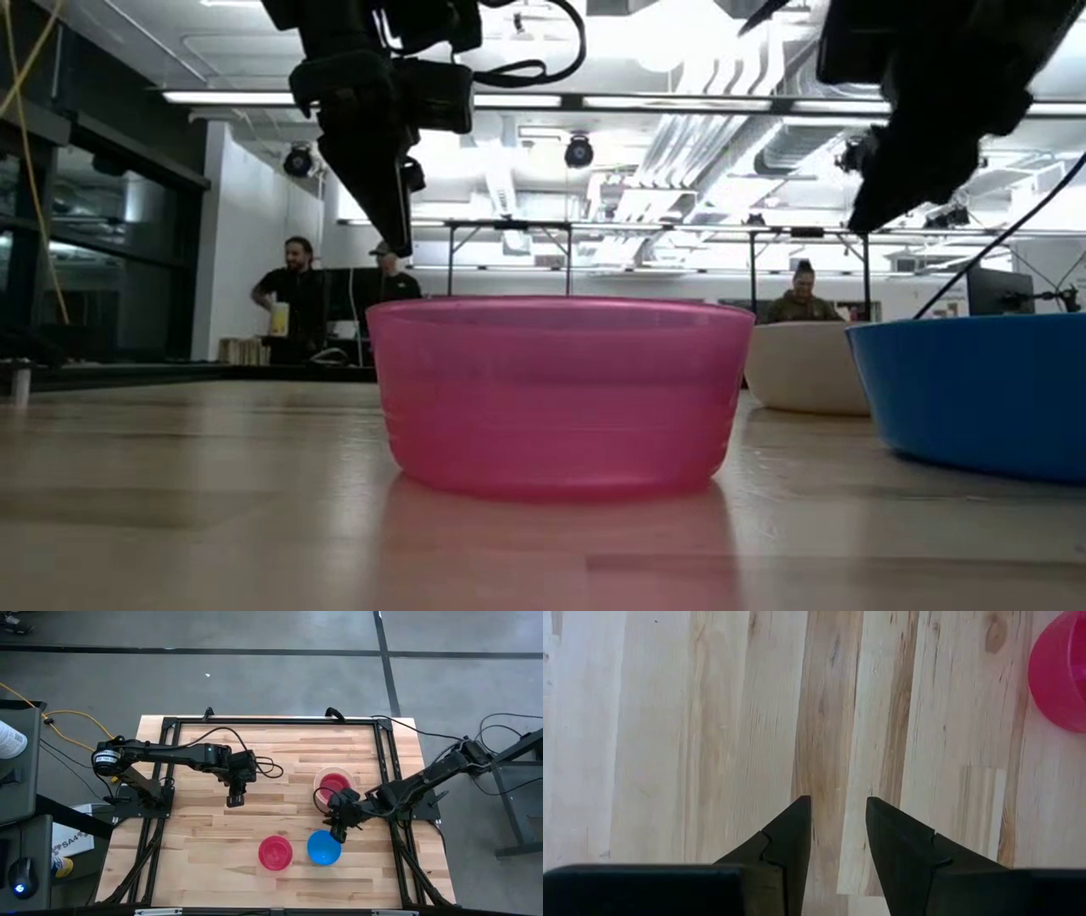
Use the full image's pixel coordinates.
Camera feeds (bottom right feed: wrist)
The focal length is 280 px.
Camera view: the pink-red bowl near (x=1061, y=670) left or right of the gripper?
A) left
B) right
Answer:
B) right
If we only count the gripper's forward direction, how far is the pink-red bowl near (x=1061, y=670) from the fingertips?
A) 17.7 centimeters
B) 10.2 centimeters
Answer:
B) 10.2 centimeters
